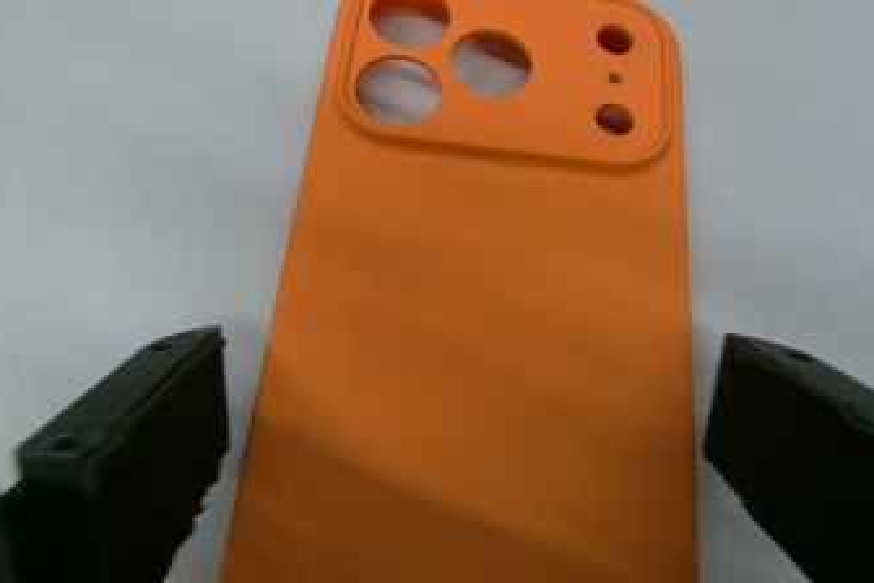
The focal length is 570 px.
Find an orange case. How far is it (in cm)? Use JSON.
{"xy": [466, 488], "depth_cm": 8.0}
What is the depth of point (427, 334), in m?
0.086
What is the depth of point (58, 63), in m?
0.127
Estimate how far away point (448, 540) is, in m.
0.078
